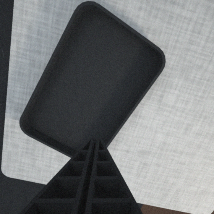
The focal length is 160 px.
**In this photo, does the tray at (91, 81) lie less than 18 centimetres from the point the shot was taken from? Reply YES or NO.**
NO

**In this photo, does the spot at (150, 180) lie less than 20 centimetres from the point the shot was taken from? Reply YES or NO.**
NO

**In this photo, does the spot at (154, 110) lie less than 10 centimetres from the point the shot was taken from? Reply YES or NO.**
NO

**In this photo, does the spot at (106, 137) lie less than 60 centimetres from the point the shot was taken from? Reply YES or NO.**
YES

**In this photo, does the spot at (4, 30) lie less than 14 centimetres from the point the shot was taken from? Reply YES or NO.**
NO

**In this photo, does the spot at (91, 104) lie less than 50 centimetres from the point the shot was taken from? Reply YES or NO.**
YES

